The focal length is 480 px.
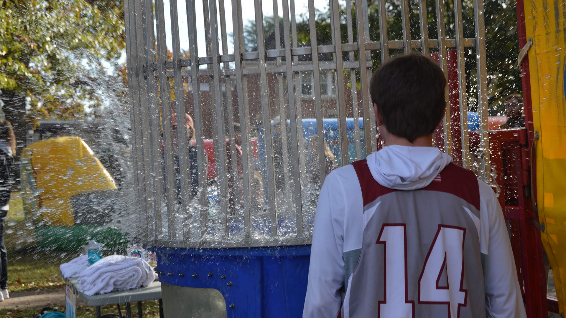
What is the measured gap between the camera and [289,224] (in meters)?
2.48

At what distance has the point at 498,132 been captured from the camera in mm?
2971

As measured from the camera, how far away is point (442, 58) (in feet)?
7.54

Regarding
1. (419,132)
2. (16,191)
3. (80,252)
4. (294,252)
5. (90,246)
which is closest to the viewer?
(419,132)

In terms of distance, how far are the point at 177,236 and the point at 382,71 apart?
56.3 inches

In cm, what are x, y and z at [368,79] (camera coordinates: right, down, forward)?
(41, -38, 231)

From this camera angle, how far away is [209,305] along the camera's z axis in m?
2.43

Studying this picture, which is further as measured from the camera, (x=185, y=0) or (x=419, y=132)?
(x=185, y=0)

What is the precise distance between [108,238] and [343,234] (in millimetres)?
7130

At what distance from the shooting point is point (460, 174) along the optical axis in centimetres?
154

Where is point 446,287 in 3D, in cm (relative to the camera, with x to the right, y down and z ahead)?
(50, 39, 147)

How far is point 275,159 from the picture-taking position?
5.05 metres

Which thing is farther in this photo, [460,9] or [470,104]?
[470,104]

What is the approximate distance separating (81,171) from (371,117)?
29.6 ft

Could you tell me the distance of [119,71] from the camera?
10344mm

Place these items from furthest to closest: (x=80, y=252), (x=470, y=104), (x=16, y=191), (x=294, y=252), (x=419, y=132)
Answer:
(x=16, y=191)
(x=80, y=252)
(x=470, y=104)
(x=294, y=252)
(x=419, y=132)

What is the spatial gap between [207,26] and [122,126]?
523 centimetres

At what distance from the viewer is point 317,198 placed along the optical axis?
2789mm

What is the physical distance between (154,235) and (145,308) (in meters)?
4.05

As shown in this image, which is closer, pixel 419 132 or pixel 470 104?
pixel 419 132

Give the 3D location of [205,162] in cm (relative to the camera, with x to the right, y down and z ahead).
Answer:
(-39, 2, 243)

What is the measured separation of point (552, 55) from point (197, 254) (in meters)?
1.89

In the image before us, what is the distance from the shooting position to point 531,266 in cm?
264
